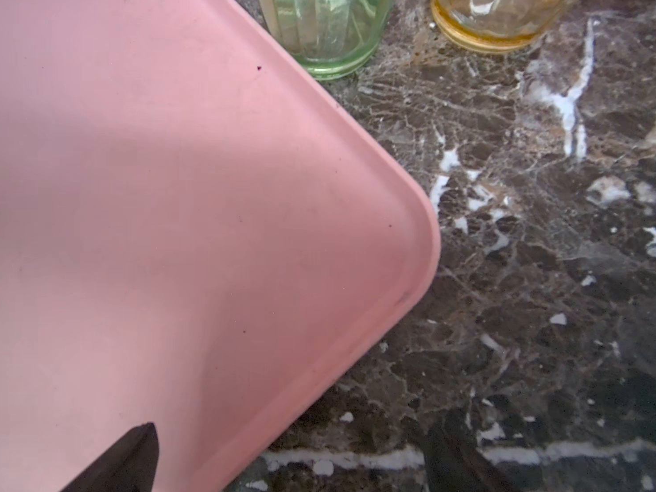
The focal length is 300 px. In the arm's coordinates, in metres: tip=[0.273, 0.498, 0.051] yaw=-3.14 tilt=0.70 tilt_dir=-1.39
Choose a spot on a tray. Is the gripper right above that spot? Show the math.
Tray: pixel (143, 226)
Where the gripper would land: (295, 420)
Gap right in the picture ~ -0.076 m
Gap up in the picture ~ 0.082 m
Picture right, in the arm's axes = (cos(yaw), sin(yaw)) = (cos(-3.14), sin(-3.14)) = (-1.000, -0.002)
Picture up, in the arm's axes = (-sin(yaw), cos(yaw)) = (0.002, -1.000)
Move = gap right * picture right + gap up * picture up = -0.076 * (-1.000, -0.002) + 0.082 * (0.002, -1.000) = (0.076, -0.082) m
Goal = tip + move = (0.273, 0.498) + (0.076, -0.082) = (0.349, 0.416) m
Length of the move = sqrt(0.076**2 + (-0.082)**2) = 0.112 m
Lined up (within 0.02 m)? 0.112 >= 0.02, so no
